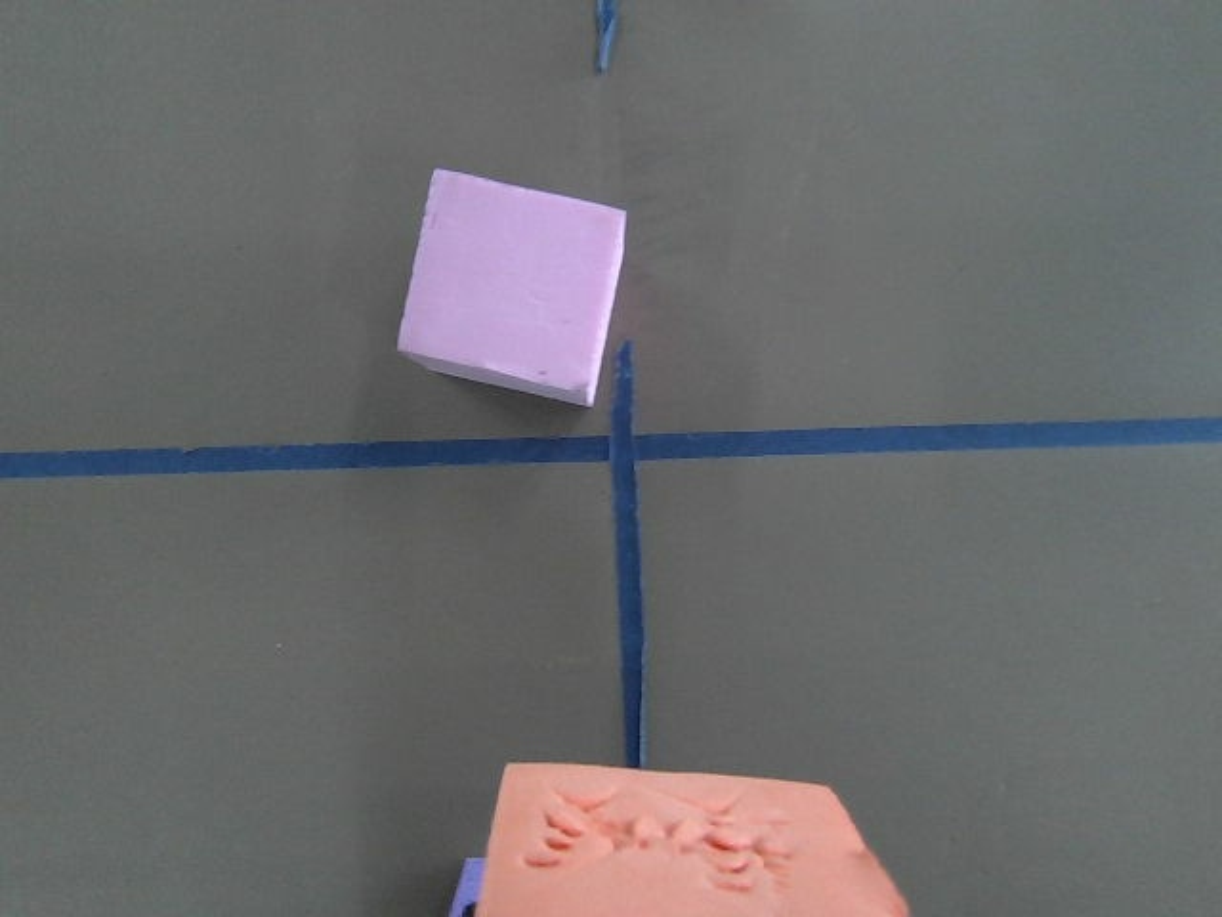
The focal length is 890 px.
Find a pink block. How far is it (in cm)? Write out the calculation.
Position in the image: (510, 295)
Opposite edges: (415, 266), (609, 308)
Size in the image = √((609 - 415)² + (308 - 266)²) = 198 px
True size ≈ 6.3 cm
Distance from the camera = focal length × true size / size in the image = 890 × 6.3 / 198 = 28.3 cm
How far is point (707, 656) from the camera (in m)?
0.340
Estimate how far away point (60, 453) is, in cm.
33.8
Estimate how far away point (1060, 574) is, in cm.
34.2
